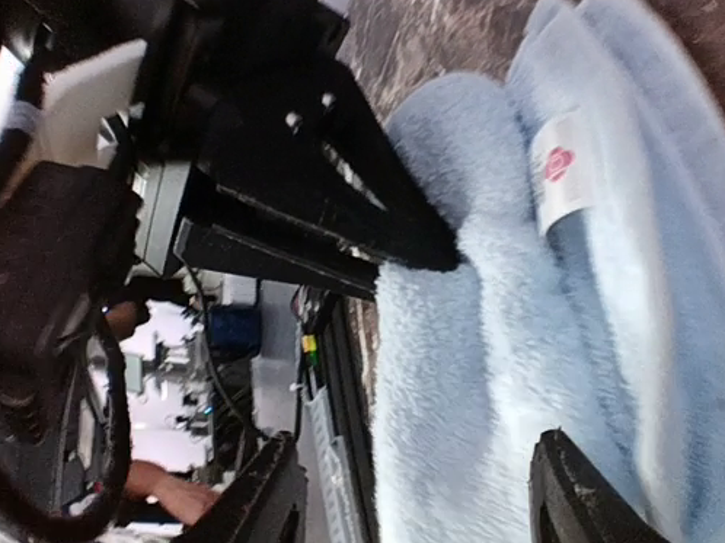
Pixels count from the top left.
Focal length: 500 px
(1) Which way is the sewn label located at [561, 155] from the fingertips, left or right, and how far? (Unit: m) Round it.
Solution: 0.04 m right
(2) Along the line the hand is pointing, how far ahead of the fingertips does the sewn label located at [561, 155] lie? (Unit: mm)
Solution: About 52 mm
